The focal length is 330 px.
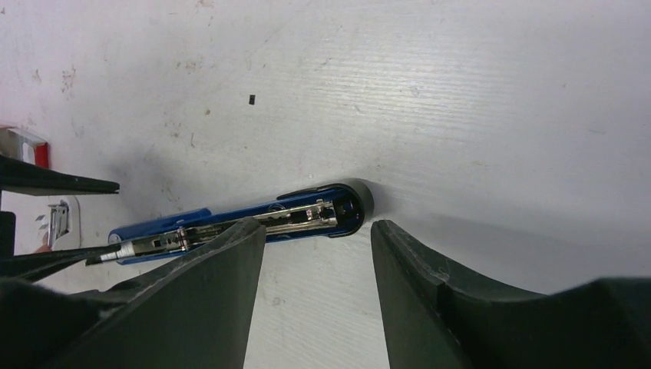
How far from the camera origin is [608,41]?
0.126 metres

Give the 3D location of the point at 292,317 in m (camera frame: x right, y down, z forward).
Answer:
(-0.021, 0.093, 0.231)

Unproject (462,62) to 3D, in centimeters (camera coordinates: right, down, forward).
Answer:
(6.4, -5.6, 15.3)

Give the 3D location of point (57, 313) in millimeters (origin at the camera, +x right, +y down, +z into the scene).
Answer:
(-31, 15, 38)

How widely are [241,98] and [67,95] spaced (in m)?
0.240

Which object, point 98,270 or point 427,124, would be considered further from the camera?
point 98,270

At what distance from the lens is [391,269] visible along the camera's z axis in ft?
0.362

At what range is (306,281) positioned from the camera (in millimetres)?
219

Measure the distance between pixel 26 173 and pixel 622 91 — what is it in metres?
0.343

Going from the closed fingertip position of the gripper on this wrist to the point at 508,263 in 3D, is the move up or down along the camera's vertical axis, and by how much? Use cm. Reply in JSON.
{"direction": "down", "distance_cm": 1.9}

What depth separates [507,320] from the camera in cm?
4.7

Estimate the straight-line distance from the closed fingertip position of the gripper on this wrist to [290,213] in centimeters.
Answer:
4.0

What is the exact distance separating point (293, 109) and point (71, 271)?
1.243 feet

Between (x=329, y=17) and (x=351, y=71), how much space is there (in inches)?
1.28

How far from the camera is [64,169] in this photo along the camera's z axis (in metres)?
0.366

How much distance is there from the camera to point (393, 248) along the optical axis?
0.355ft

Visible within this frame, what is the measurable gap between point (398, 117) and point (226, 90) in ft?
0.405

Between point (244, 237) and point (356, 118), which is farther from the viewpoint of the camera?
point (356, 118)

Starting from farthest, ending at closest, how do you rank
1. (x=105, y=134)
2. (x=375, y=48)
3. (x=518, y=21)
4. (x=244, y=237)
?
1. (x=105, y=134)
2. (x=375, y=48)
3. (x=518, y=21)
4. (x=244, y=237)

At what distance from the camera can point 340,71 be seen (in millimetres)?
184

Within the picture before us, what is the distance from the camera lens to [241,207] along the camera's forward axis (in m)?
0.237

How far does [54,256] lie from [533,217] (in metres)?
0.305

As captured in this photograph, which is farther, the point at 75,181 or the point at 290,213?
the point at 75,181

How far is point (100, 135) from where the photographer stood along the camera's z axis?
1.046 ft

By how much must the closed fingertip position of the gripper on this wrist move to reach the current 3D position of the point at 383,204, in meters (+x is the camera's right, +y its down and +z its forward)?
(0.036, -0.007, 0.034)

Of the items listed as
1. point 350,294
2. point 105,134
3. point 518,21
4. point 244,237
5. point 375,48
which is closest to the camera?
point 244,237

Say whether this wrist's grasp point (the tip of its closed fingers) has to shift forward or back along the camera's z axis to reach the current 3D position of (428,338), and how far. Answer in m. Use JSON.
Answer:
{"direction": "back", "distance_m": 0.074}
